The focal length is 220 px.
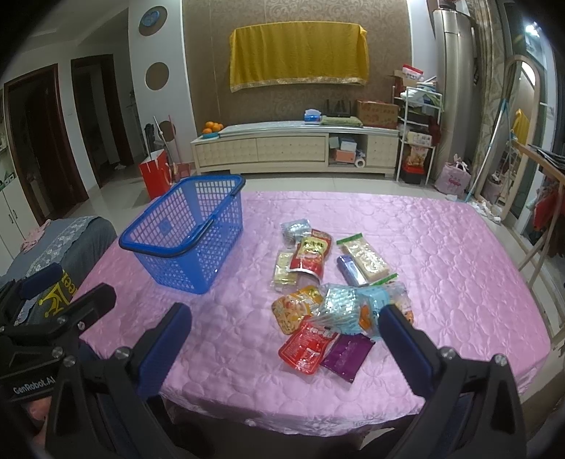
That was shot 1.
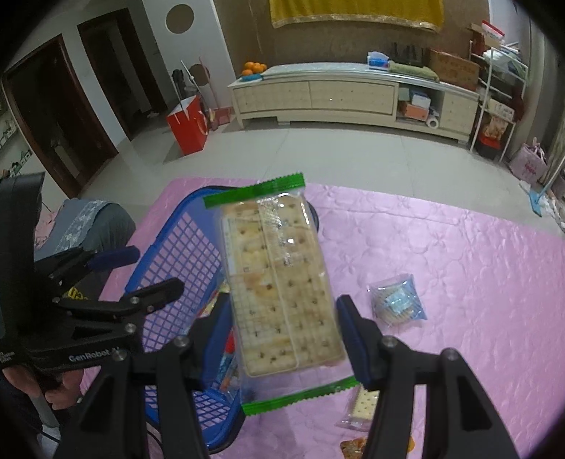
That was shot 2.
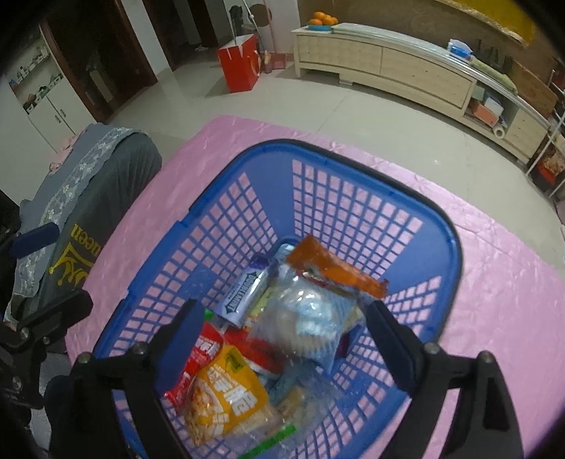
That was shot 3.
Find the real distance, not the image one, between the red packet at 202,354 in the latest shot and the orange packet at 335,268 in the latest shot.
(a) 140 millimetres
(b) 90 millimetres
(a) 140 millimetres
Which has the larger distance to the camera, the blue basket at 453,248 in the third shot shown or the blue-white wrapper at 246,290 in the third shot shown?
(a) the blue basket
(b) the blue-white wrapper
(b) the blue-white wrapper
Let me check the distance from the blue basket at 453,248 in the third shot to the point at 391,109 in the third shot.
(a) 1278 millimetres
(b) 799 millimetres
(a) 1278 millimetres
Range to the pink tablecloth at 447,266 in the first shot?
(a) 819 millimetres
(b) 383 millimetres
(b) 383 millimetres
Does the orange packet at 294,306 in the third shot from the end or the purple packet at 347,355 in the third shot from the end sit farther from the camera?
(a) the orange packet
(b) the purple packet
(a) the orange packet
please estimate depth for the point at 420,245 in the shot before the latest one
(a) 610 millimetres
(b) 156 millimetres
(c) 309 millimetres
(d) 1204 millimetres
(c) 309 millimetres
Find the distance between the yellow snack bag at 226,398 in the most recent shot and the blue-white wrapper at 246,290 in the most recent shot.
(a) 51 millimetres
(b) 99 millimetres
(b) 99 millimetres
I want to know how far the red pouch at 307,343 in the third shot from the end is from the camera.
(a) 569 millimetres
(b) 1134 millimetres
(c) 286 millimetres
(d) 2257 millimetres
(c) 286 millimetres
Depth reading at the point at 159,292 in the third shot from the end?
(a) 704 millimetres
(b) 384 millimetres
(b) 384 millimetres
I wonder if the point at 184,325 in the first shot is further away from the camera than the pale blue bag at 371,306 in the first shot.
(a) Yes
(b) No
(b) No
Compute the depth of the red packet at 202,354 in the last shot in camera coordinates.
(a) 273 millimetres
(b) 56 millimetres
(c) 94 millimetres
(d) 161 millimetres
(d) 161 millimetres
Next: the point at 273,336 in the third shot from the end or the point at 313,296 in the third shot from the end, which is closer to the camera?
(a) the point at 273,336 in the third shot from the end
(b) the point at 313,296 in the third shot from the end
(a) the point at 273,336 in the third shot from the end
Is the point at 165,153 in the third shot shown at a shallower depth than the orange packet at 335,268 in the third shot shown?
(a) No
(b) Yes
(a) No
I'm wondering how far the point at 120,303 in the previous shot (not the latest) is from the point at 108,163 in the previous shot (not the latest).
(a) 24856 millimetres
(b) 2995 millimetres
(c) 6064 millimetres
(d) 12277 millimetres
(b) 2995 millimetres
